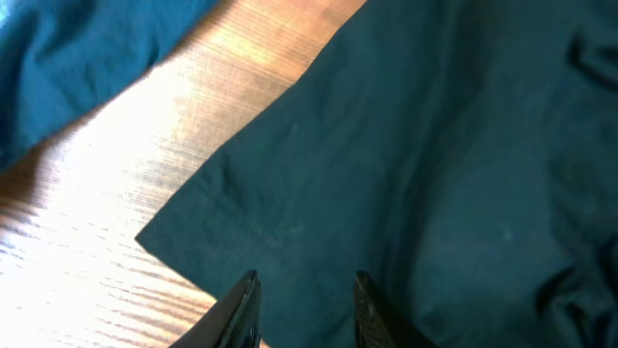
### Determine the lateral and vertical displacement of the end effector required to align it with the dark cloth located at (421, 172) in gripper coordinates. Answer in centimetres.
right: 8.0, down: 2.4

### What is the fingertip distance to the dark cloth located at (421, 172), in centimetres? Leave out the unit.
15.3

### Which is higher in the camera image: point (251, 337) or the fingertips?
the fingertips

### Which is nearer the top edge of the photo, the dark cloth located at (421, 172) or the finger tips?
the dark cloth located at (421, 172)

